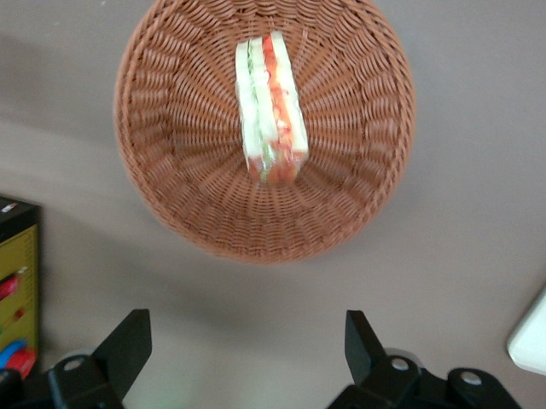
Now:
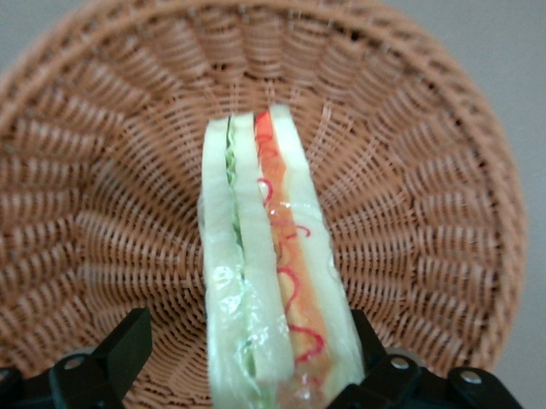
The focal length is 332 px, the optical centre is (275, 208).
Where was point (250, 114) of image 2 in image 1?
[260, 38]
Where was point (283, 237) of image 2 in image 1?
[275, 95]
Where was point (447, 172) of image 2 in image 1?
[374, 66]
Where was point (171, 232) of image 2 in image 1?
[220, 112]
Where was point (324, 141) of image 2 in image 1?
[304, 52]
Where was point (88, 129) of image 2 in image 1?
[172, 52]
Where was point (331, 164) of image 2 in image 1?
[309, 66]
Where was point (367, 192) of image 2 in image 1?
[331, 82]
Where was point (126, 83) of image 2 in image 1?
[191, 25]
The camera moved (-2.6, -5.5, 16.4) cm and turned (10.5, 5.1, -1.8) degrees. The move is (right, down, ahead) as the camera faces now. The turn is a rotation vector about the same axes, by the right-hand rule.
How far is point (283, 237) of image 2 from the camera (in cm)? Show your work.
Match in image 1: (275, 95)
Lens distortion: small
Without the rotation = (275, 95) rotated by (-10.5, -5.1, 1.8) degrees = (248, 159)
Disparity in y = 159 - 237 = -78 px
Pixels from centre = 159 - 208 = -49 px
Depth = (focal length × move down - pixels from centre × move ahead) / disparity = (332 × (-5.5) - (-49) × 16.4) / (-78) = (-1826 - (-803.6)) / (-78) = -1022.4 / (-78) = 13.1 cm
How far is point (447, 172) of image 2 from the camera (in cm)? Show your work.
Match in image 1: (374, 66)
Lens distortion: small
Without the rotation = (374, 66) rotated by (-10.5, -5.1, 1.8) degrees = (341, 138)
Disparity in x = 341 - 447 = -106 px
Pixels from centre = 341 - 275 = 66 px
Depth = (focal length × move right - pixels from centre × move ahead) / disparity = (332 × (-2.6) - 66 × 16.4) / (-106) = (-863.2 - 1082.4) / (-106) = -1945.6 / (-106) = 18.4 cm
